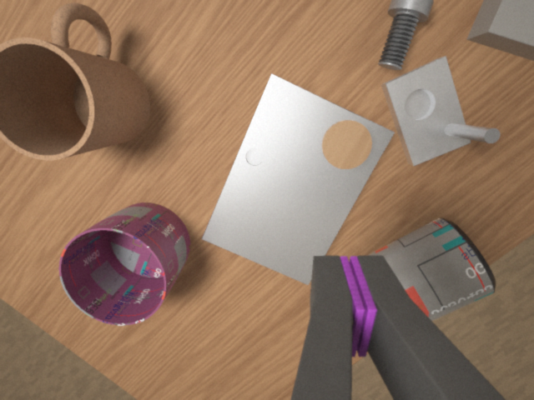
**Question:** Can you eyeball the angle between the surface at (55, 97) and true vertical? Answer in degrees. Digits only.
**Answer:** 1

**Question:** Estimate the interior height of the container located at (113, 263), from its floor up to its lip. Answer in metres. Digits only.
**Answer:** 0.074

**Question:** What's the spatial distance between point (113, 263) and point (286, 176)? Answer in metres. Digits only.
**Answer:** 0.203

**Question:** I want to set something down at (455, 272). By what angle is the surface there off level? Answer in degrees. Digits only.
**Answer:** 21

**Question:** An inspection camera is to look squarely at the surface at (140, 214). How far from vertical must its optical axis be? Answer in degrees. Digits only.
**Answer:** 88

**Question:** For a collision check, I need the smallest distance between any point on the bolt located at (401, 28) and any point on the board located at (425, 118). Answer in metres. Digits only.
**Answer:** 0.005

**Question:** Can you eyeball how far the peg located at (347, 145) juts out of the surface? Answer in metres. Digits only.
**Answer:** 0.006

